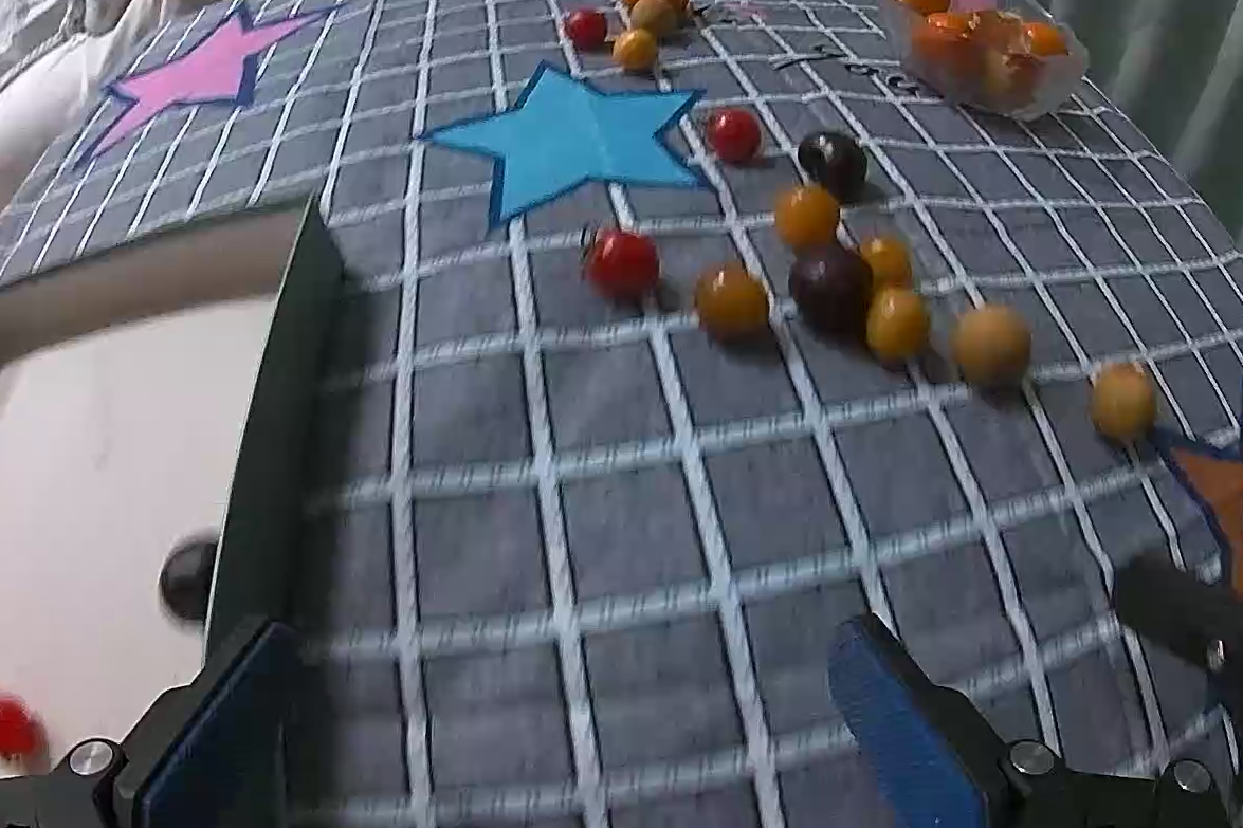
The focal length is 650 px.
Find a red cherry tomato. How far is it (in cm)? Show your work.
Position in the image: (623, 270)
Edges: (583, 264), (658, 264)
Apparent size = 658 - 583 = 75 px
True size ≈ 2.3 cm
Depth = focal length × true size / apparent size = 650 × 2.3 / 75 = 19.9 cm
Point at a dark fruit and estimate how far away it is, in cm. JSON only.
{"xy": [829, 279], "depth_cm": 18.0}
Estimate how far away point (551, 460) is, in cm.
17.6
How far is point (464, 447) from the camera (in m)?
0.180
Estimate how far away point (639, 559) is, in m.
0.160
